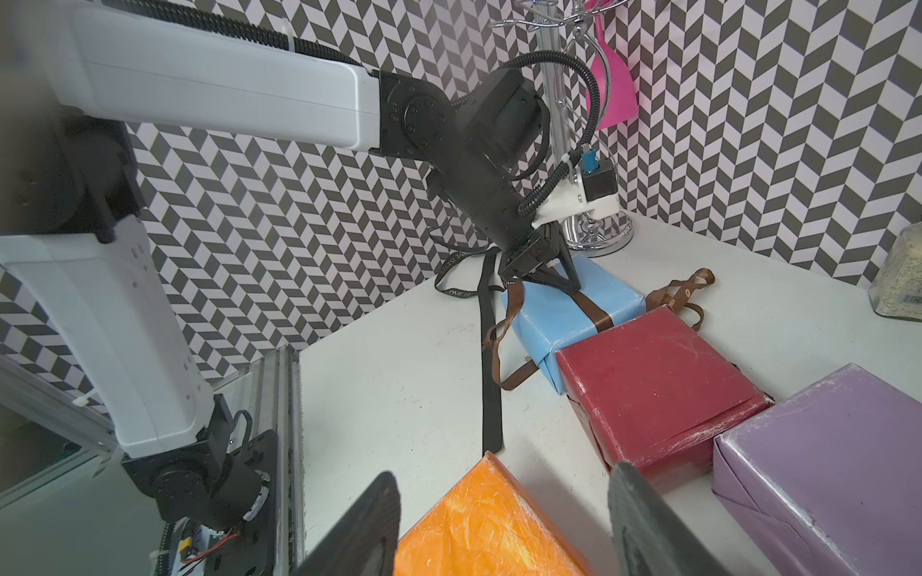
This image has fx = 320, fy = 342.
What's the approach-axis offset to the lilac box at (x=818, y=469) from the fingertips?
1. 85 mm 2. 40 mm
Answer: 1
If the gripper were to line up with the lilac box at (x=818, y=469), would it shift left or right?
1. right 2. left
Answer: 1
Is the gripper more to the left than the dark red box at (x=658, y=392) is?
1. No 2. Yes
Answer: 2
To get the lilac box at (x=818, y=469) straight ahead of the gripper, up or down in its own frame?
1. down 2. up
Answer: 1
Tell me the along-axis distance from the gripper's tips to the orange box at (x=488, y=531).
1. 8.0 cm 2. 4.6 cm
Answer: 1
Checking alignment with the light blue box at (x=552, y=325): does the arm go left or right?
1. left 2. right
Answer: 2
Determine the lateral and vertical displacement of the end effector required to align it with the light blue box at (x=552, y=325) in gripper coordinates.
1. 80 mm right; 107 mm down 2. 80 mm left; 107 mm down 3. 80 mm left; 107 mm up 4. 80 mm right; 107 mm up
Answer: 1
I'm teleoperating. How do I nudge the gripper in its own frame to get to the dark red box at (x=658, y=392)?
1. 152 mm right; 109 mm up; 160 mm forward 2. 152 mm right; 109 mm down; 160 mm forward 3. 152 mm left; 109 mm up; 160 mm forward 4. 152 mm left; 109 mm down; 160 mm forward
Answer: 2
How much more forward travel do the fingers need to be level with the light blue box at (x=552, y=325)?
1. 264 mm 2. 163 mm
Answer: 1
